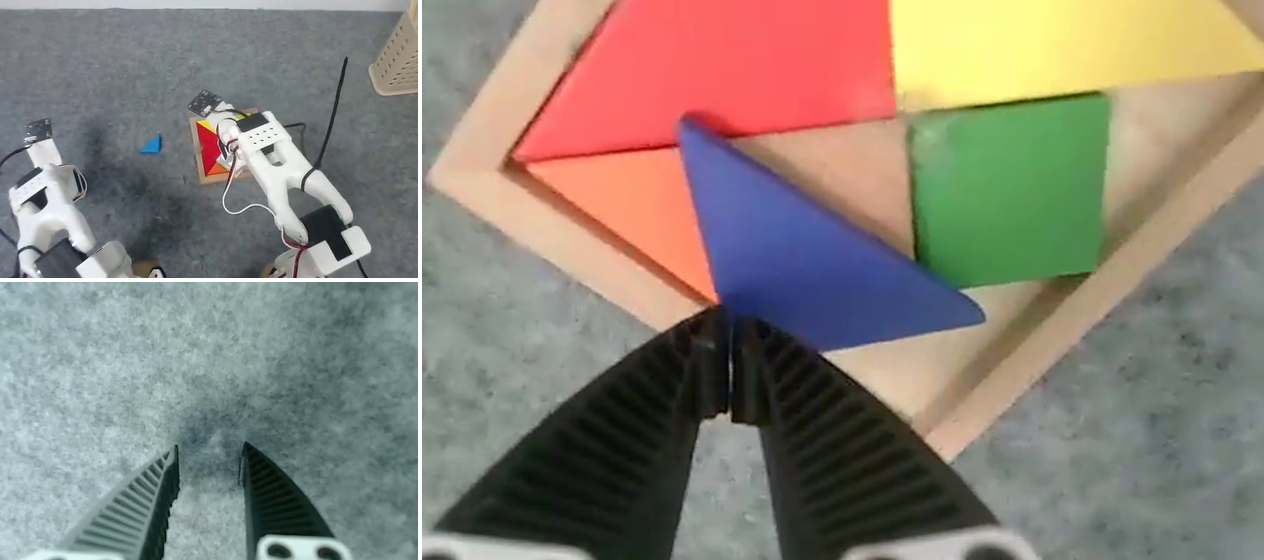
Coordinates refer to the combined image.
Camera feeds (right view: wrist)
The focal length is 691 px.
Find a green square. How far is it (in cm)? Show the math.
Pixel: (1012, 191)
Opposite edges: (913, 202), (1103, 182)
Apparent size = sqrt((1103 - 913)**2 + (202 - 182)**2) = 191 px
Physical size ~ 3.6 cm
Depth = focal length * physical size / apparent size = 691 * 3.6 / 191 = 13.0 cm
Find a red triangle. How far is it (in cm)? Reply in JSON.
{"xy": [743, 3], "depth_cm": 11.7}
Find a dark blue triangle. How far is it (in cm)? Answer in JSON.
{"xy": [803, 256], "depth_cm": 12.9}
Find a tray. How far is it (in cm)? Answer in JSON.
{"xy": [481, 181], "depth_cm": 12.7}
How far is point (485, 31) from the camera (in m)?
0.126
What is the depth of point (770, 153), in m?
0.127
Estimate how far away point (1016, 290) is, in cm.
14.5
